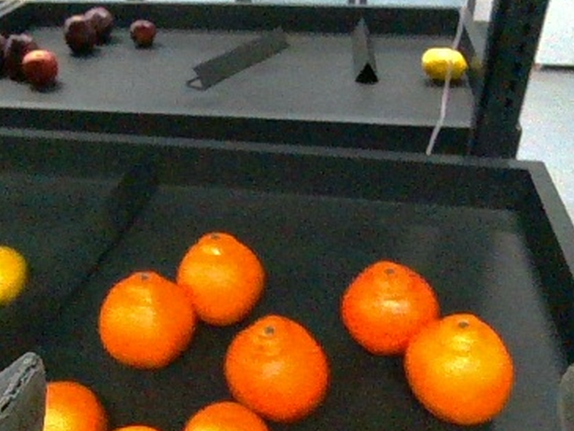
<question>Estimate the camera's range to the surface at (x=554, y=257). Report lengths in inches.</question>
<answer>approx. 29.5 in</answer>
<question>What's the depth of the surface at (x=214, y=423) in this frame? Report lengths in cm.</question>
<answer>approx. 50.0 cm</answer>
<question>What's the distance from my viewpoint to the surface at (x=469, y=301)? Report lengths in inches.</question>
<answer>approx. 29.3 in</answer>
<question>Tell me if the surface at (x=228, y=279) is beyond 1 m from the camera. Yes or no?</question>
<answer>no</answer>
